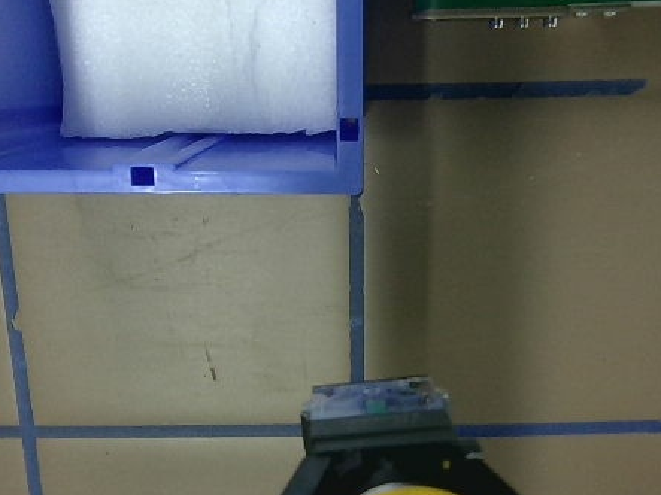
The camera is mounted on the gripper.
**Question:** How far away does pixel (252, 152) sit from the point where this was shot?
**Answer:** About 37.2 centimeters from the camera.

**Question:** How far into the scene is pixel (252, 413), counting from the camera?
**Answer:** 49.5 centimeters from the camera.

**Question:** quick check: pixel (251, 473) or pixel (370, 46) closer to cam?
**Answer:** Pixel (370, 46), I think.

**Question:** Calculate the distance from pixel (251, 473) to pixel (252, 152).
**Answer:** Best guess: 25.6 centimeters.

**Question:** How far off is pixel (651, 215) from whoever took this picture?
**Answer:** 45.1 centimeters or so.

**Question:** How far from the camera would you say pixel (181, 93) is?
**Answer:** Looks like 41.6 centimeters.

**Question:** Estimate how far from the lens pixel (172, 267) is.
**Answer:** Around 47.0 centimeters.

